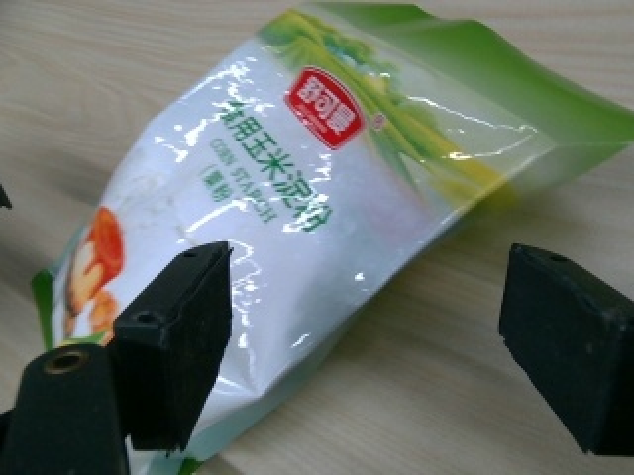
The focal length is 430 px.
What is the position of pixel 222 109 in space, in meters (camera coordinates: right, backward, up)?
(-0.037, -0.169, 0.050)

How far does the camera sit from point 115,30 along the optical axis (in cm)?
29.0

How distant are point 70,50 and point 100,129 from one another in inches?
3.59

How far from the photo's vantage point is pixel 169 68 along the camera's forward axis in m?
0.254

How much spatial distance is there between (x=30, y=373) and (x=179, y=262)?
32mm

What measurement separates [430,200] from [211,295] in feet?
0.217

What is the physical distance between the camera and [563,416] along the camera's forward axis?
7.7 centimetres

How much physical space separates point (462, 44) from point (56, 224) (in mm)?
222

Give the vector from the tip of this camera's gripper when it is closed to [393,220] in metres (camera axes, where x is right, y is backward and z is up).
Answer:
(0.011, -0.012, 0.013)

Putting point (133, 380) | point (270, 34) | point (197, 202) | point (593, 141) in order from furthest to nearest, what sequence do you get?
point (270, 34), point (197, 202), point (593, 141), point (133, 380)

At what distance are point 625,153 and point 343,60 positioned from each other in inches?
4.09

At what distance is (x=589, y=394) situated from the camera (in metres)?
0.070

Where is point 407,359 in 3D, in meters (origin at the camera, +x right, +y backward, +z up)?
(0.031, -0.148, -0.042)

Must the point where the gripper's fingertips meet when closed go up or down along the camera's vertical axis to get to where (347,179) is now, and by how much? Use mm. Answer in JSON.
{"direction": "up", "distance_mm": 27}

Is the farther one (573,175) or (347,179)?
(347,179)

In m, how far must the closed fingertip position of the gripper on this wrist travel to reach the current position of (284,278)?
0.025

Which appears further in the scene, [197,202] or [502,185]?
[197,202]

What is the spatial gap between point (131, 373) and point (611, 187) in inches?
6.16

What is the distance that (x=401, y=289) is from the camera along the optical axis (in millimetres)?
158

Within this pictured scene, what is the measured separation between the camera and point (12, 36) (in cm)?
33.8

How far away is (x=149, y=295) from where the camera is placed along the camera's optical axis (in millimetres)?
74

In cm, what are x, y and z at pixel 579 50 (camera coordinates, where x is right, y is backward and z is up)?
(10.4, -16.8, 7.4)

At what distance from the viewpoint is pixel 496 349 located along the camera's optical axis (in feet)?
0.457

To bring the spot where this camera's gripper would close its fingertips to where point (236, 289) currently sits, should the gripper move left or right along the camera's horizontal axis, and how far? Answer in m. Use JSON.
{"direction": "left", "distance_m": 0.035}

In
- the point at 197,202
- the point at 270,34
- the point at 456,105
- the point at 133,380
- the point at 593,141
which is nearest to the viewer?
the point at 133,380

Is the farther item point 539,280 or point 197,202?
point 197,202

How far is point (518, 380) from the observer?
0.439ft
